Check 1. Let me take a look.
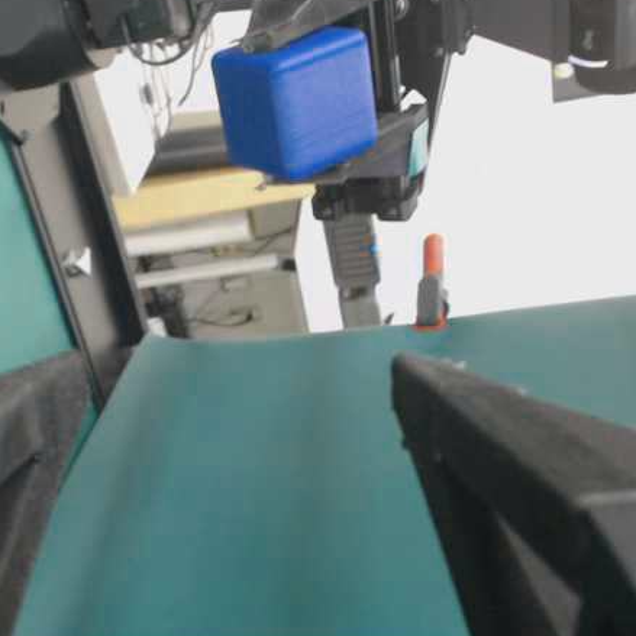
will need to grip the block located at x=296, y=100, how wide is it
5.2 cm

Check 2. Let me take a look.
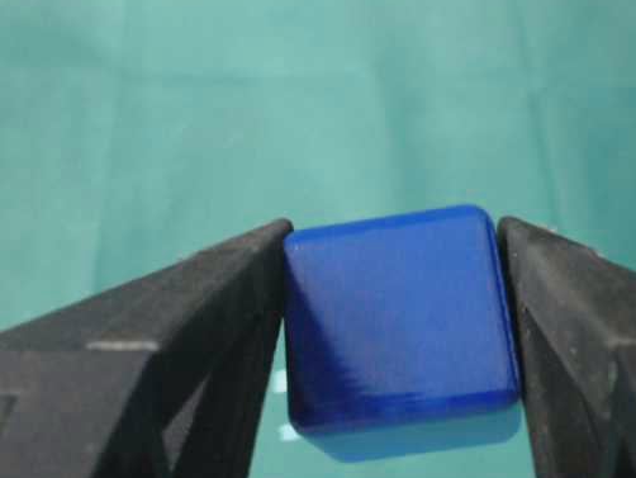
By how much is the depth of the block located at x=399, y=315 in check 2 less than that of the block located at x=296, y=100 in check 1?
16.0 cm

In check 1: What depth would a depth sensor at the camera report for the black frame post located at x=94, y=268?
87.0 cm

